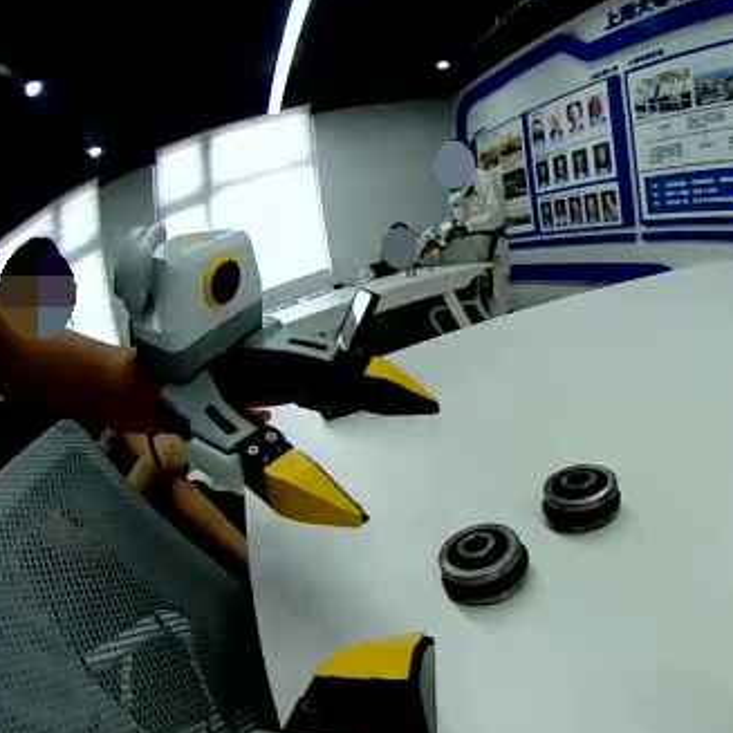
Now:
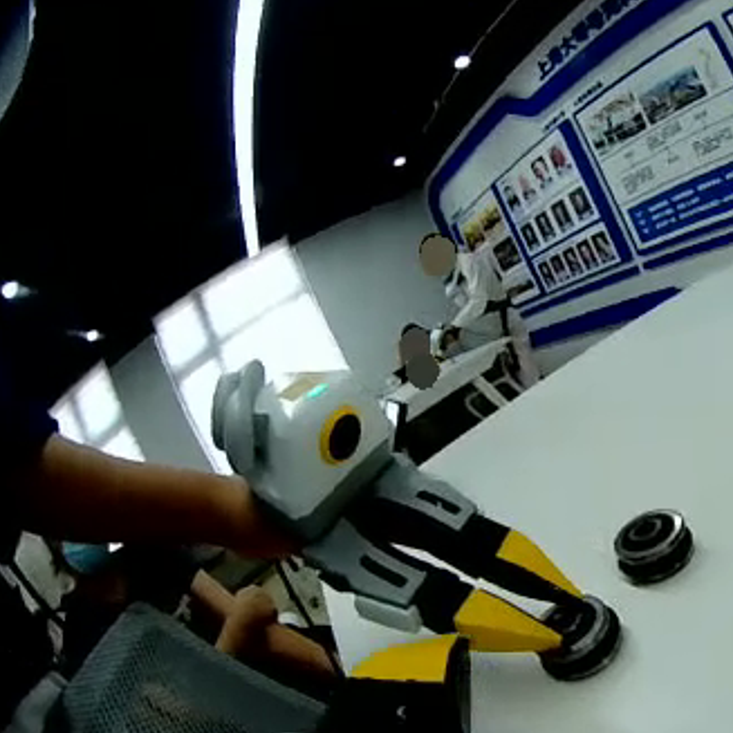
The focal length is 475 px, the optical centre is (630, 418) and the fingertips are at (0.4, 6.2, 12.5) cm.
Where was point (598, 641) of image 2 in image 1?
[503, 573]
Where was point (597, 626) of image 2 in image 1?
[506, 558]
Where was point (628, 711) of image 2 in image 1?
[519, 648]
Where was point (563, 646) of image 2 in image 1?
[470, 568]
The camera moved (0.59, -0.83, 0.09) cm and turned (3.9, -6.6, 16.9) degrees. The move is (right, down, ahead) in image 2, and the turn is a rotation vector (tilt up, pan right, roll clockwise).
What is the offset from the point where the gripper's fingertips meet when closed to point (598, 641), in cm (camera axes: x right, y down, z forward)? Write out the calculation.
Same point in image 1: (503, 573)
Lens distortion: too large to triangulate
Depth ≈ 19.9 cm
Right of the camera ≈ -1.4 cm
Down from the camera ≈ 10.2 cm
From the fingertips = (right, down, depth) − fingertips = (-1.4, 10.2, 19.9) − (0.4, 6.2, 12.5) = (-1.8, 4.0, 7.4) cm
Between the fingers? no
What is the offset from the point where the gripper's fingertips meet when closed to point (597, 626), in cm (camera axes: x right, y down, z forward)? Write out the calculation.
Same point in image 1: (506, 558)
Lens distortion: too large to triangulate
Depth ≈ 20.4 cm
Right of the camera ≈ -1.5 cm
Down from the camera ≈ 9.6 cm
From the fingertips = (right, down, depth) − fingertips = (-1.5, 9.6, 20.4) − (0.4, 6.2, 12.5) = (-1.9, 3.4, 7.9) cm
Between the fingers? no
